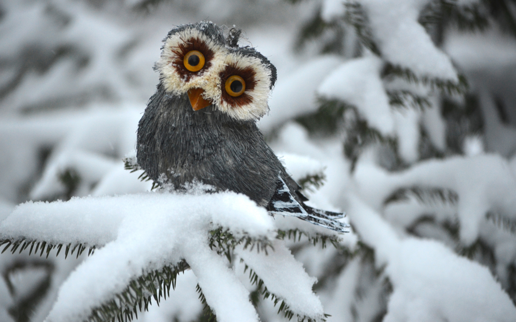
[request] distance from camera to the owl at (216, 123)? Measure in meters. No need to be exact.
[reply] 0.25m
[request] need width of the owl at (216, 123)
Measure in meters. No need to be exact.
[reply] 0.11m
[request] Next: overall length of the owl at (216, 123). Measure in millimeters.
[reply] 180mm
